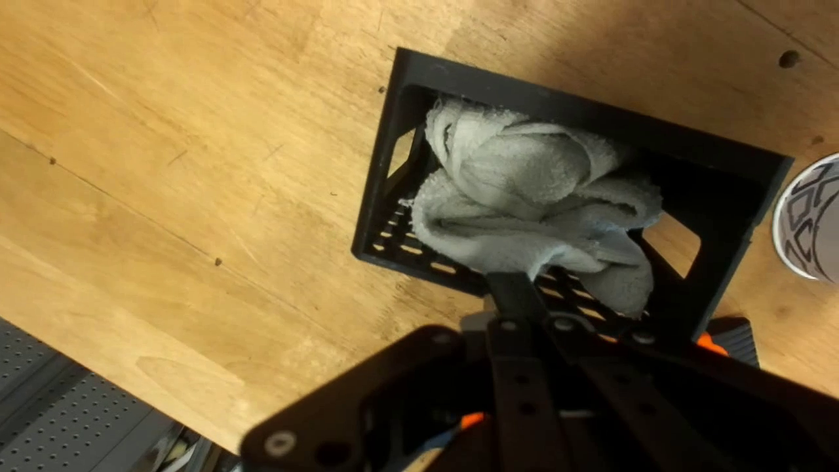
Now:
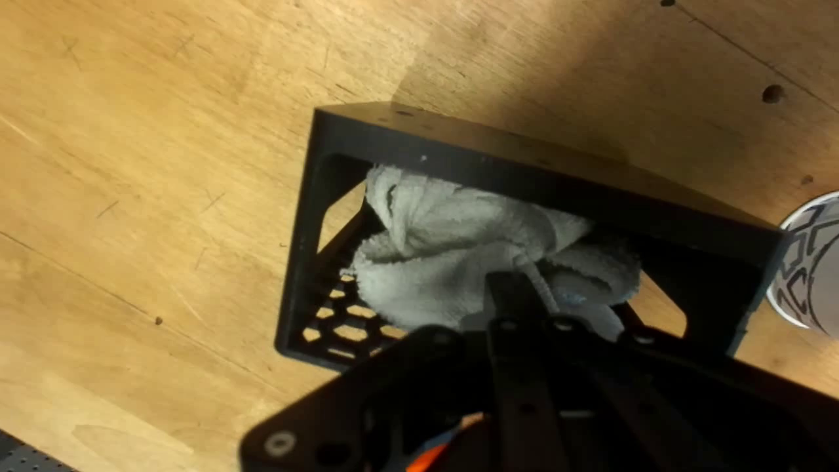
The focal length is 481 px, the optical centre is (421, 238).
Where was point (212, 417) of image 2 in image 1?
[262, 351]
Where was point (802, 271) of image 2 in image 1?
[808, 222]
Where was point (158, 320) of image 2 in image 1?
[218, 261]
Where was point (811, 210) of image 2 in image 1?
[820, 167]
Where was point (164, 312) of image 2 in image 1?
[224, 254]
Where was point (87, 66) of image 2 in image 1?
[164, 26]
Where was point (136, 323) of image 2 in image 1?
[198, 264]
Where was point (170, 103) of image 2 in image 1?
[237, 62]
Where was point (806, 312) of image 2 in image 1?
[811, 260]
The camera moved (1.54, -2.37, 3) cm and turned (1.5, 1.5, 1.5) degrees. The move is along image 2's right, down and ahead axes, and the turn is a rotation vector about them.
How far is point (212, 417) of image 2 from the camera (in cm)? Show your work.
Match in image 1: (262, 351)
Lens distortion: small
Corrected for the turn = (262, 351) rotated by (-1.5, -1.5, -1.5) degrees = (250, 370)
Parallax in y = 370 - 417 = -47 px
Pixels from centre = 370 - 238 = 132 px
Depth = (focal length * move down - pixels from centre * move ahead) / parallax = (481 * (-2.37) - 132 * 3) / (-47) = (-1139.97 - 396) / (-47) = -1535.97 / (-47) = 32.7 cm
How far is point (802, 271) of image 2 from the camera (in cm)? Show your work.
Match in image 1: (808, 222)
Lens distortion: small
Corrected for the turn = (808, 222) rotated by (-1.5, -1.5, -1.5) degrees = (787, 225)
Parallax in y = 225 - 271 = -46 px
Pixels from centre = 225 - 238 = -13 px
Depth = (focal length * move down - pixels from centre * move ahead) / parallax = (481 * (-2.37) - (-13) * 3) / (-46) = (-1139.97 - (-39)) / (-46) = -1100.97 / (-46) = 23.9 cm
